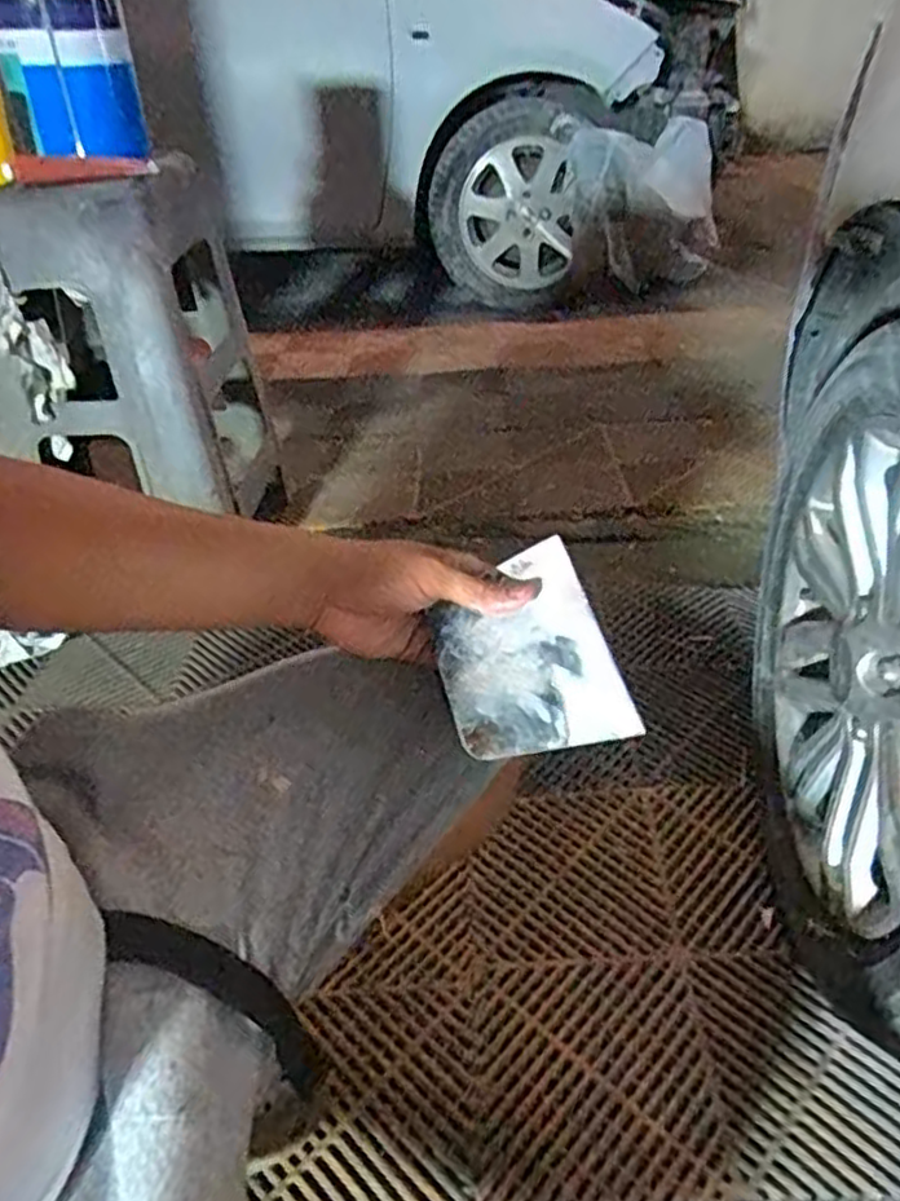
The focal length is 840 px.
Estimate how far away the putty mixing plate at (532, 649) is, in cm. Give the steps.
Endpoints: (537, 542), (624, 741)
Actual size ≈ 13.0 cm
Apparent size = √((624 - 537)² + (741 - 542)²) = 217 px
Distance from the camera = focal length · actual size / apparent size = 840 · 13.0 / 217 = 50.3 cm
